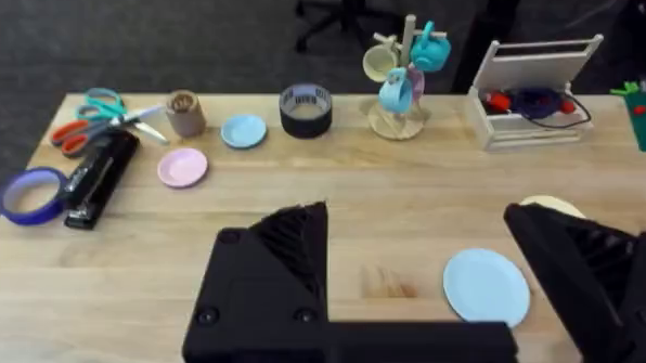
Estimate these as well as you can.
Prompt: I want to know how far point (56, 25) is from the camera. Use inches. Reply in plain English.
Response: From where the picture was taken, point (56, 25) is about 94.5 inches away.

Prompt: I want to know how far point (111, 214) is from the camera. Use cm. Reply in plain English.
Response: Seen from the camera, point (111, 214) lies at a depth of 61.7 centimeters.

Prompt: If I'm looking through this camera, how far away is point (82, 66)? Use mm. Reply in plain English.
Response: The camera sees point (82, 66) at a depth of 2154 millimeters.

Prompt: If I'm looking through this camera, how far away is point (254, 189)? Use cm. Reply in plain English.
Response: Along the camera's viewing axis, point (254, 189) is 64.5 centimeters out.

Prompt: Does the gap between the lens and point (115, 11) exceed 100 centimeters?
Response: Yep.

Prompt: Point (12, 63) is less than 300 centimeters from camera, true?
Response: Yep.

